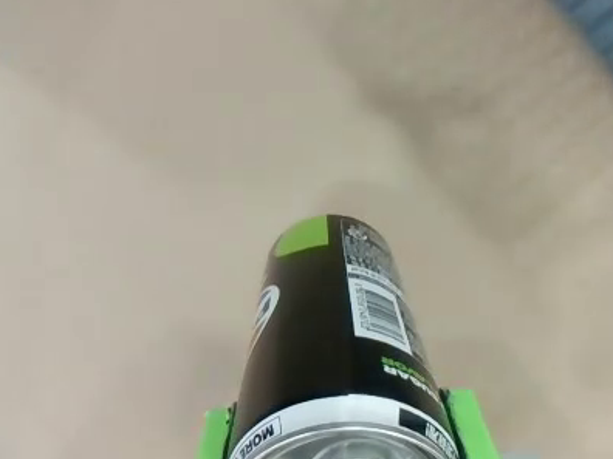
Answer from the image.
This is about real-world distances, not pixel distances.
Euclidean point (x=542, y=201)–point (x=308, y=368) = 26.6cm
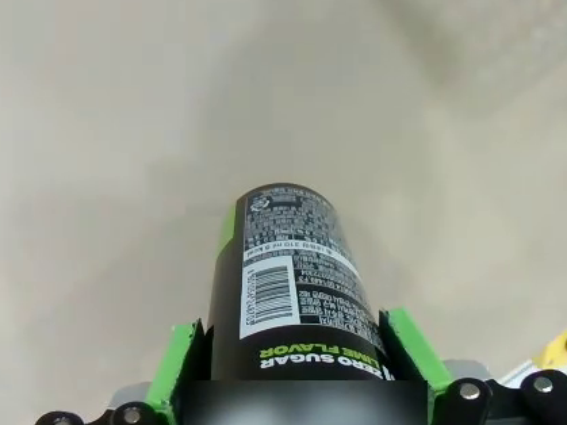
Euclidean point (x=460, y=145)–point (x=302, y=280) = 16.1cm
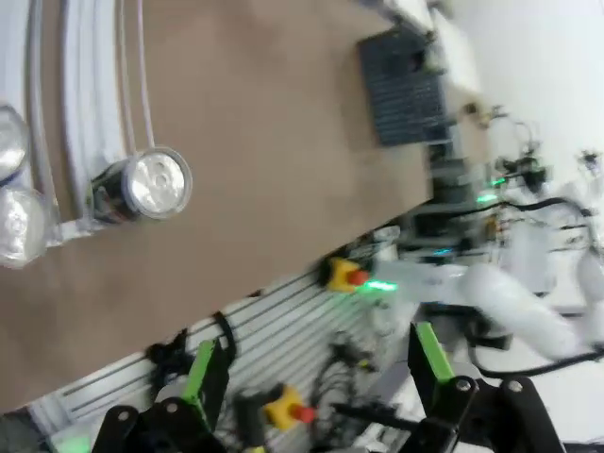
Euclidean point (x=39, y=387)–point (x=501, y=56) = 415.6cm
